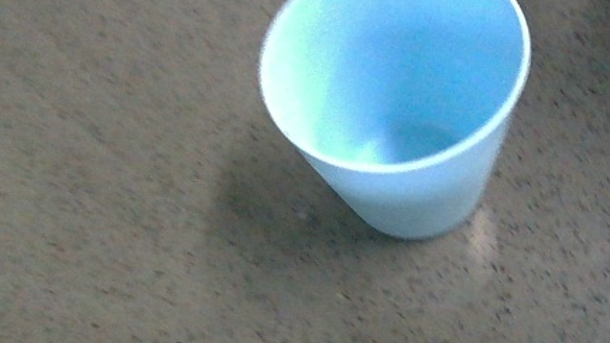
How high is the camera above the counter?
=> 21.4 centimetres
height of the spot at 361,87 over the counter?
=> 3.8 centimetres
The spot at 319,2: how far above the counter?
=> 8.3 centimetres
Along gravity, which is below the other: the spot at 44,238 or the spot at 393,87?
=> the spot at 44,238
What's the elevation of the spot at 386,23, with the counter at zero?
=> 6.4 centimetres
